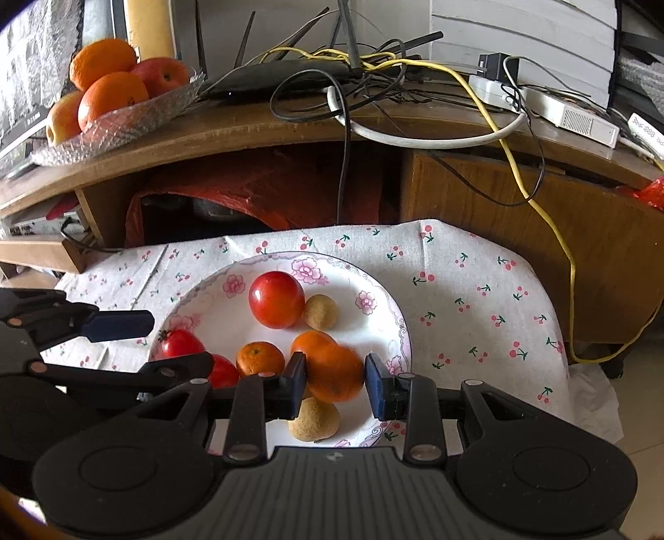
| the oval tomato at pixel (275, 293) aperture needed | 4.2 cm. |
| farther item, the oval tomato at pixel (275, 293) vs the mandarin at pixel (335, 372) | The oval tomato. |
| camera-nearest of the white plate and the orange at pixel (259, 357) | The orange. |
